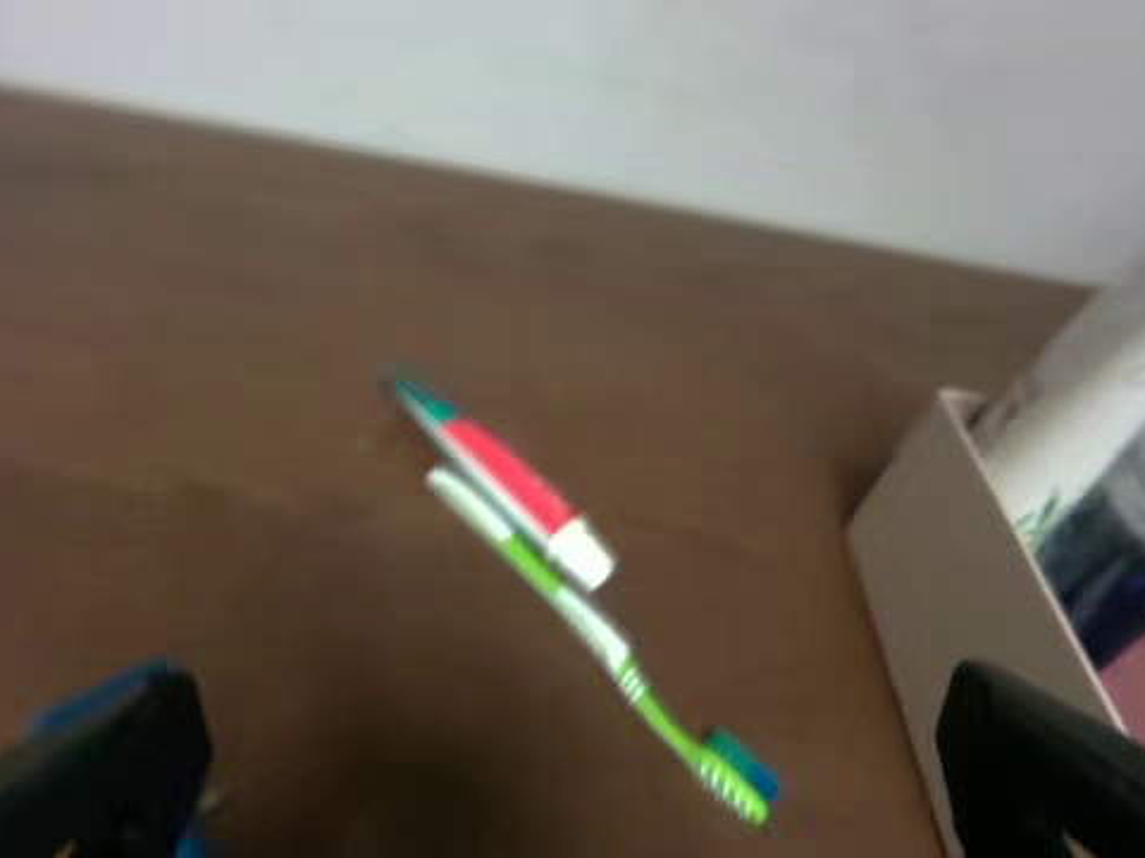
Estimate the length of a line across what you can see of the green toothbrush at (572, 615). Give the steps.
Physical size ≈ 18.6 cm
Edges: (430, 473), (767, 810)
Apparent size = √((767 - 430)² + (810 - 473)²) = 477 px
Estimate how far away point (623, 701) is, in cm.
28.3
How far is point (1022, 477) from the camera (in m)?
0.283
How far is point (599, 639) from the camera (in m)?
0.292
